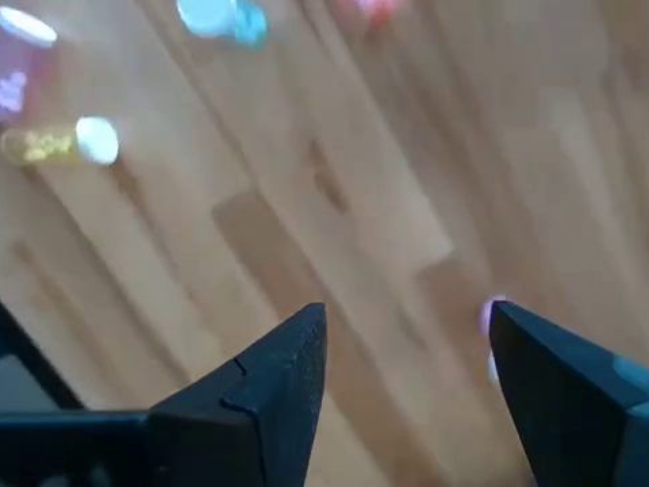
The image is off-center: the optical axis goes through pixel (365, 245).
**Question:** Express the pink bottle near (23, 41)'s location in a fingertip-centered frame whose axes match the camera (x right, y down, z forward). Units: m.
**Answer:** (-0.224, -0.142, 0.155)

